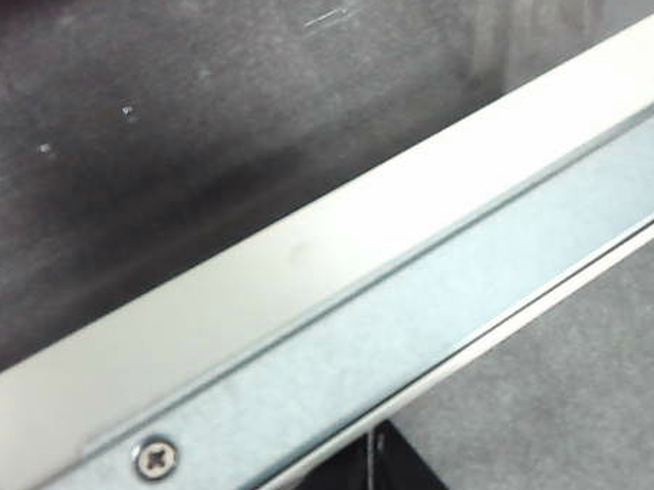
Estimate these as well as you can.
Estimate the camera's range to pixel column 74, row 245. Answer in a sentence.
Answer:
The camera sees pixel column 74, row 245 at a depth of 21.4 centimeters.
Estimate the camera's range to pixel column 214, row 365. Answer in a sentence.
Answer:
The camera sees pixel column 214, row 365 at a depth of 9.9 centimeters.
Estimate the camera's range to pixel column 157, row 444. Answer in a sentence.
Answer:
The camera sees pixel column 157, row 444 at a depth of 9.4 centimeters.
Estimate the camera's range to pixel column 301, row 375. Answer in a sentence.
Answer:
The camera sees pixel column 301, row 375 at a depth of 9.9 centimeters.
Estimate the camera's range to pixel column 536, row 176. Answer in a sentence.
Answer:
The camera sees pixel column 536, row 176 at a depth of 11.3 centimeters.
Estimate the camera's range to pixel column 521, row 230. Answer in a sentence.
Answer:
The camera sees pixel column 521, row 230 at a depth of 10.8 centimeters.
How far away from the viewer does pixel column 509, row 322 sit? Answer in a sentence.
Answer:
The estimated depth of pixel column 509, row 322 from the camera is 10.3 centimeters.
